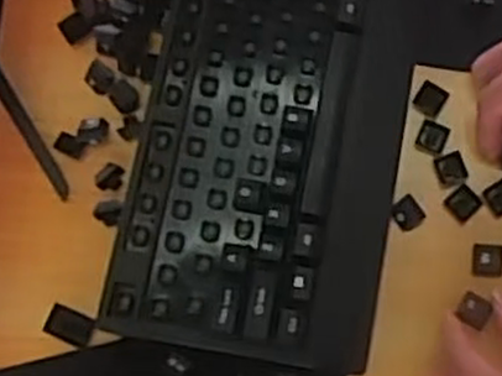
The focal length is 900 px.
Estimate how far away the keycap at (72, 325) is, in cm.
52.5
